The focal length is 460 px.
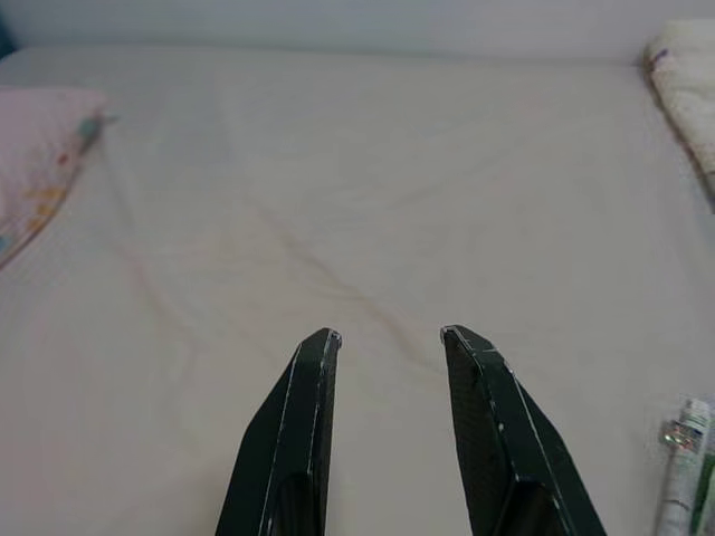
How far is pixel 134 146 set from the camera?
71.5cm

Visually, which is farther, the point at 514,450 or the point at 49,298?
the point at 49,298

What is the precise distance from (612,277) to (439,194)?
23.2cm

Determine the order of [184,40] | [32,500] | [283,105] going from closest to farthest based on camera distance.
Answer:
[32,500]
[283,105]
[184,40]

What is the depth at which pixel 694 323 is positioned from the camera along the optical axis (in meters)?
0.48

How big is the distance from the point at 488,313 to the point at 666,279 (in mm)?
210

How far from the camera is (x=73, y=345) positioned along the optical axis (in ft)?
1.58

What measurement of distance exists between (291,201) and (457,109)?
353 mm

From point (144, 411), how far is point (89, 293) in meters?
0.18

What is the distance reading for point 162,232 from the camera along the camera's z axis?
58.5 centimetres

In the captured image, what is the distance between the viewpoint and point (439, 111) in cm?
77.9

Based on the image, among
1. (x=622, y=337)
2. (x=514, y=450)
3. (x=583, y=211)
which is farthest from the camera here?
(x=583, y=211)

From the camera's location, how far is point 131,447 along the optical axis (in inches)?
16.26

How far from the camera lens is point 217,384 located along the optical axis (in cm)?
44.9

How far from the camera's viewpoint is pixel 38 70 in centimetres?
88.5

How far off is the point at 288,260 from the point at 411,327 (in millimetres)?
168

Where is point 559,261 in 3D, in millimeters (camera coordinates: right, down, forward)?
(232, -9, 537)

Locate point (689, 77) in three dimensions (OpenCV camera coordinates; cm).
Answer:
(53.1, -30.9, 74.4)

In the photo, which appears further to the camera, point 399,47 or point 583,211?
point 399,47

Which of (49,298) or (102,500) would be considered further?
(49,298)

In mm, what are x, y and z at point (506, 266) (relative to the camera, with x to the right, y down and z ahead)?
(170, -4, 535)

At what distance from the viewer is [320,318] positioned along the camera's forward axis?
19.50 inches

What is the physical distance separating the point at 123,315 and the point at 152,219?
15.3 centimetres
